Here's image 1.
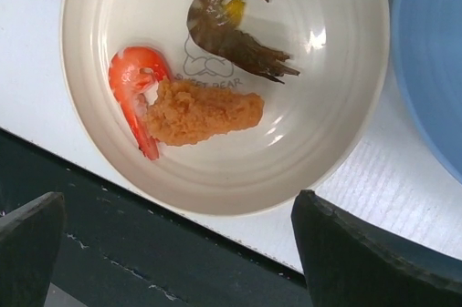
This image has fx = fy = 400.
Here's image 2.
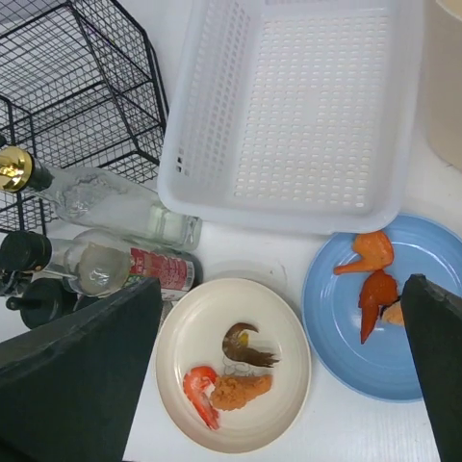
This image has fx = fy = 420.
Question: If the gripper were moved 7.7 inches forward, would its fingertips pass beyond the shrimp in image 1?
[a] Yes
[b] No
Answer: a

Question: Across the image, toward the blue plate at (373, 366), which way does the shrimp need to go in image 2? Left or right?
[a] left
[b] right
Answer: b

